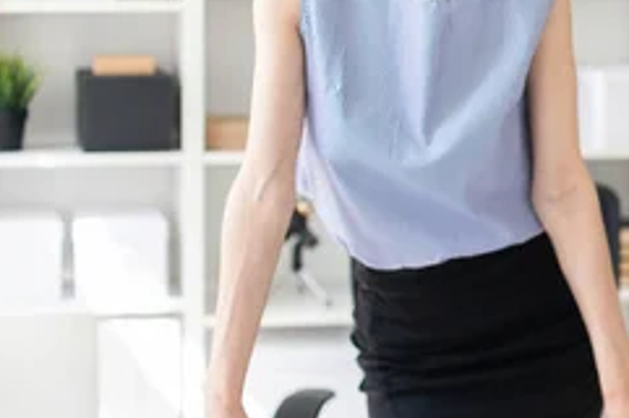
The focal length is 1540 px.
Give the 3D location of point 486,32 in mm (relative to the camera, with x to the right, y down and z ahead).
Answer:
(225, -230, 2007)

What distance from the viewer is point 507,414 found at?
2200mm

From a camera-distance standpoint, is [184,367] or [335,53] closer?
[335,53]

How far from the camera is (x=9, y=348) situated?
3.85 metres

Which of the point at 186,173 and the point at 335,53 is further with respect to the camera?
the point at 186,173

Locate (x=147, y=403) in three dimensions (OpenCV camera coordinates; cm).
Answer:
(-38, 45, 356)

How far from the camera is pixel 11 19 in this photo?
3.76m

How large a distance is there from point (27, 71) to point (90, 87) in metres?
0.20

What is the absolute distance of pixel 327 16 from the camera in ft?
6.41

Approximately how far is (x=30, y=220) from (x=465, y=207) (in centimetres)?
171

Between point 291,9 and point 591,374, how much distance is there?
2.43ft

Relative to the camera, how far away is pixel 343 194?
208 cm

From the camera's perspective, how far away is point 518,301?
218cm

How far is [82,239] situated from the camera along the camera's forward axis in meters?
3.57

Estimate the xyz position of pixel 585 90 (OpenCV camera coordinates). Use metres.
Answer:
(0.64, -0.28, 3.63)

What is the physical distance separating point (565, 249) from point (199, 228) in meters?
1.57

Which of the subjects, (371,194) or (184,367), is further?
(184,367)

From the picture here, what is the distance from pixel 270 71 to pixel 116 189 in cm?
195

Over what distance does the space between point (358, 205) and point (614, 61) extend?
2.05 metres

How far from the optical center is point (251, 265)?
197cm

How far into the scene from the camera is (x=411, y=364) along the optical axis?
220 centimetres
